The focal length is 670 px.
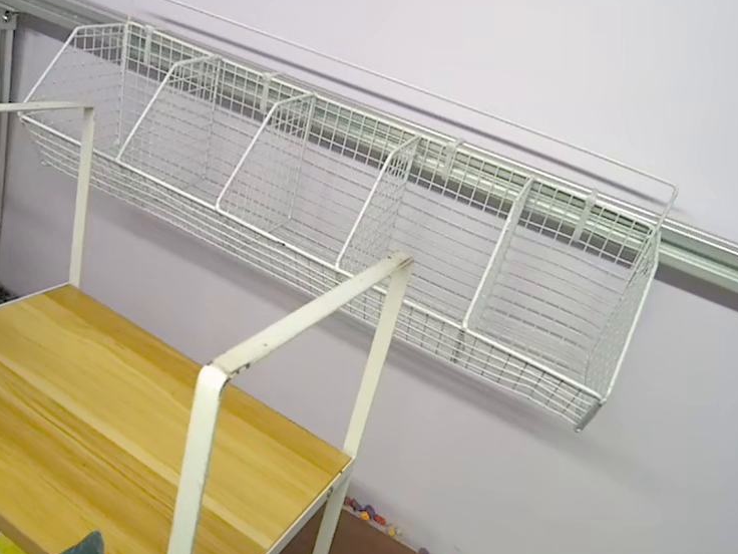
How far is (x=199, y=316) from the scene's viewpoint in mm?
777

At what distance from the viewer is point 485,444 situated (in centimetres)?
68.8

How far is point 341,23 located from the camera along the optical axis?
639 mm

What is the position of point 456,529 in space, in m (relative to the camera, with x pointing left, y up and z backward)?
(-0.089, -0.250, -0.718)

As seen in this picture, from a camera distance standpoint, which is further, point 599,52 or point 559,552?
point 559,552

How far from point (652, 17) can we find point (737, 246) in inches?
7.06

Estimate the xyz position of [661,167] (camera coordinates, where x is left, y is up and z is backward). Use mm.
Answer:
(-231, 81, -573)

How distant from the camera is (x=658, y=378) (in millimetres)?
619

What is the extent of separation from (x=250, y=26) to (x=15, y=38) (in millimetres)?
323

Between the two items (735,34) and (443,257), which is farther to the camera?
(443,257)

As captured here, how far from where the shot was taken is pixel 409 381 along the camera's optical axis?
0.702 metres

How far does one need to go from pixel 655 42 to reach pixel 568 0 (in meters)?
0.074

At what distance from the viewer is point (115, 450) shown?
41.3 centimetres

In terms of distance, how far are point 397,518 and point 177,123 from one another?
0.470 metres

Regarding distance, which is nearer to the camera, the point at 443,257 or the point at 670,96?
the point at 670,96

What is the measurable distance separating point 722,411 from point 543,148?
260mm

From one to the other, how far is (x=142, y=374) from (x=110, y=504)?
0.423 ft

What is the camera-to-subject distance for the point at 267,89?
26.02 inches

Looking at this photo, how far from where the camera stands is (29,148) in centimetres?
81.0

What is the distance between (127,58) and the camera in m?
0.721

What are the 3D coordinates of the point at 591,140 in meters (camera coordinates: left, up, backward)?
(-0.181, 0.105, -0.587)
